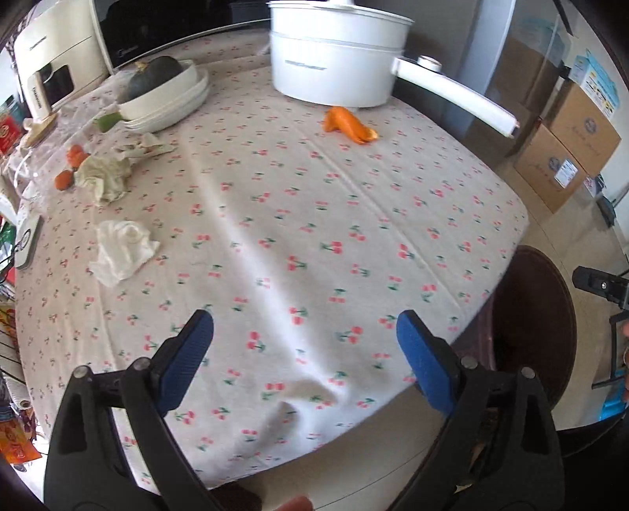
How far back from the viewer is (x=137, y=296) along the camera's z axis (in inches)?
7.36

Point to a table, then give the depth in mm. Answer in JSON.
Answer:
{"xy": [354, 204], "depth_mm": 231}

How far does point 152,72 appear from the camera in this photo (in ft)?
0.805

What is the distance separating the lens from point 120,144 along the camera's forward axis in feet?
0.970

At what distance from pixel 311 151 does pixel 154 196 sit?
19.8 centimetres

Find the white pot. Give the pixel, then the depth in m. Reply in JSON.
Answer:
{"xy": [334, 67], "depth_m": 0.262}

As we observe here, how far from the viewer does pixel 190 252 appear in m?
0.212

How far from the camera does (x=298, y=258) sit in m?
0.197

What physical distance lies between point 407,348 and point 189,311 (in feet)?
0.559

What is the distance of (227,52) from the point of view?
36.4cm

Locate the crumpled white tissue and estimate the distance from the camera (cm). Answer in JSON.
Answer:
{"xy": [124, 252], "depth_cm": 18.7}

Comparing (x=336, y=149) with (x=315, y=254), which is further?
(x=336, y=149)

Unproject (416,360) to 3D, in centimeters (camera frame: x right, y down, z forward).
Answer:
(4.5, 4.6, 8.3)

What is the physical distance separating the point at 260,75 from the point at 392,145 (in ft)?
1.036

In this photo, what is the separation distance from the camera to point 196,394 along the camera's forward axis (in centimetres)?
15.0

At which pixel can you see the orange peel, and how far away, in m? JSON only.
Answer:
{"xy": [348, 126], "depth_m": 0.277}

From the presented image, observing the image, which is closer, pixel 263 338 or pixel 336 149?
pixel 263 338

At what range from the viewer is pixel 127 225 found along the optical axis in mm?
197

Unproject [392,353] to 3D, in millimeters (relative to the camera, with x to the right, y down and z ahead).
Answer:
(65, 78, 157)

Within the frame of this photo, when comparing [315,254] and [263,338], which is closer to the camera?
[263,338]

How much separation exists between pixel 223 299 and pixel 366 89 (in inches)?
13.40
